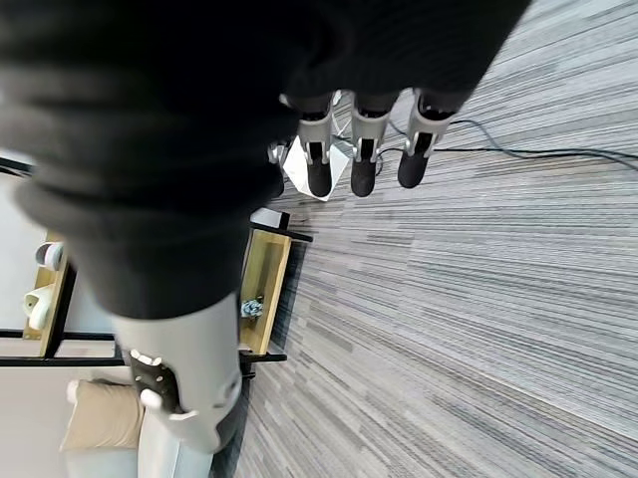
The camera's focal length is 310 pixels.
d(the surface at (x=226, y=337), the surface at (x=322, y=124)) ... 78 mm
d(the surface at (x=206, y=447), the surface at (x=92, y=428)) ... 1395 mm
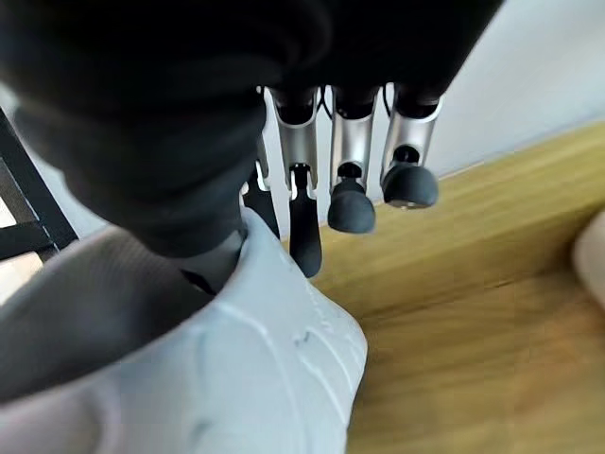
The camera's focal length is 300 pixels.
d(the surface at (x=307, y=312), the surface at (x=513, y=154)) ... 116 mm
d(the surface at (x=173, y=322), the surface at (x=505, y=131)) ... 154 mm
